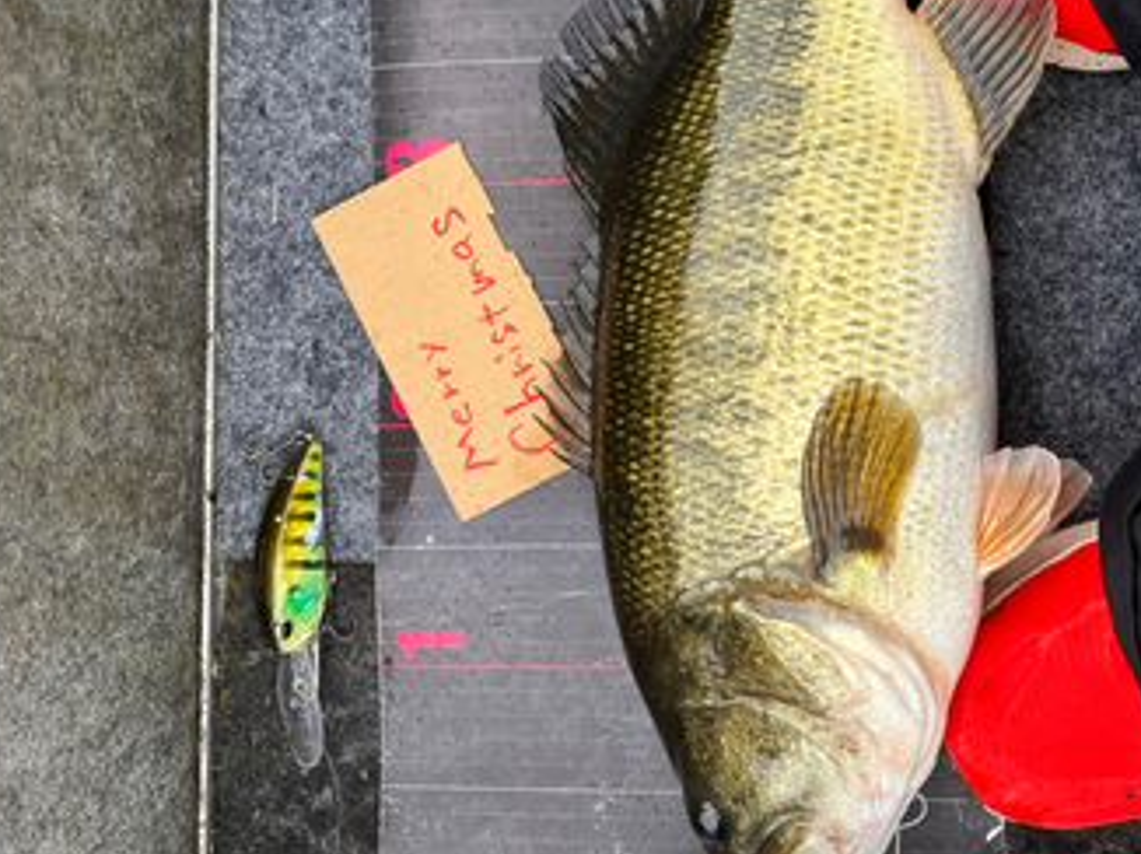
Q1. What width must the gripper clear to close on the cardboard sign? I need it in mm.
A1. about 66 millimetres

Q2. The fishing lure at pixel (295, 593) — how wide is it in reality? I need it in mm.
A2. about 27 millimetres

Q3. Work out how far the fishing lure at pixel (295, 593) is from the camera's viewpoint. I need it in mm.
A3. about 618 millimetres

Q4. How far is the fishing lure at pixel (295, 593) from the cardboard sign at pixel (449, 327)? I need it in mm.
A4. about 123 millimetres

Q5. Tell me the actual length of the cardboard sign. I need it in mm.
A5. about 138 millimetres

